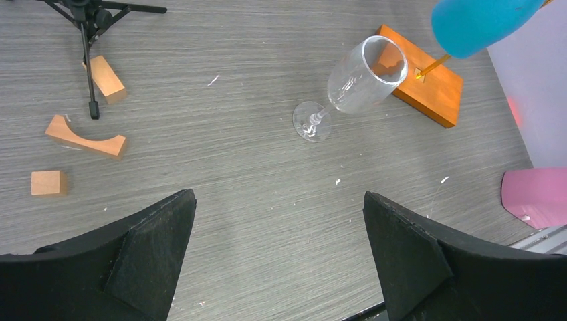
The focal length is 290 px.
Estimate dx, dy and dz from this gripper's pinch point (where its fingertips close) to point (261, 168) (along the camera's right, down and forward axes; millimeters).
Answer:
(-29, -8, 265)

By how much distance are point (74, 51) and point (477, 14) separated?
490mm

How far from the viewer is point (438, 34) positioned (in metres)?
0.364

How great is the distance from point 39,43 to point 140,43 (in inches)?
4.45

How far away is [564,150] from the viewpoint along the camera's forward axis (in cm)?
62.2

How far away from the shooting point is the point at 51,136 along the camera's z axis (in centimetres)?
31.5

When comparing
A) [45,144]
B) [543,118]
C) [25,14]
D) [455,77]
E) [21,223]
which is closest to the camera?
[21,223]

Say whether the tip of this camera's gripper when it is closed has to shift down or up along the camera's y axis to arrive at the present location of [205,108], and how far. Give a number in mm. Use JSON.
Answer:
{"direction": "up", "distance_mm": 92}

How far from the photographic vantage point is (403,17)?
61.3 centimetres

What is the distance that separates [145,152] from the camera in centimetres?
36.4

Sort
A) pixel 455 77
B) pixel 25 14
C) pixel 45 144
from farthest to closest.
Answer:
pixel 455 77 > pixel 25 14 > pixel 45 144

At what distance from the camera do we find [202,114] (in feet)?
1.325

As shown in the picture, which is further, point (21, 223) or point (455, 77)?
point (455, 77)

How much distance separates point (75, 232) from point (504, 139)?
798 mm

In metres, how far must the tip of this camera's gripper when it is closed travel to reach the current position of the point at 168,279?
0.062

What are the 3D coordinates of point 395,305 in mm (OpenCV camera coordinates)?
(42, 55, 109)

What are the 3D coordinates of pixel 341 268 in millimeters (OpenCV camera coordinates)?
(84, 156, 420)

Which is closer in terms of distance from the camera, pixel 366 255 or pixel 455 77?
pixel 366 255

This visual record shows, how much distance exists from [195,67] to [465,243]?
41.3 centimetres

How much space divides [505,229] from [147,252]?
2.240 feet

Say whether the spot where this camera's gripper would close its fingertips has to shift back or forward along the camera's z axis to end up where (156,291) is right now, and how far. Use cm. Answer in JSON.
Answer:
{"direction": "back", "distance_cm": 4.5}

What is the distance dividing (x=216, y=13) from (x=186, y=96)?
15.4 cm

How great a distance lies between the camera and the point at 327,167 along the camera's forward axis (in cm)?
45.3

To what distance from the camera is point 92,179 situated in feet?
1.103

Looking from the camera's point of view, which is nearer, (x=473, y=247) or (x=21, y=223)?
(x=473, y=247)

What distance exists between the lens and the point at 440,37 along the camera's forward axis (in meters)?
0.365

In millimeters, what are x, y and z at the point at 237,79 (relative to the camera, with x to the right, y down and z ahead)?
(-69, -123, 436)
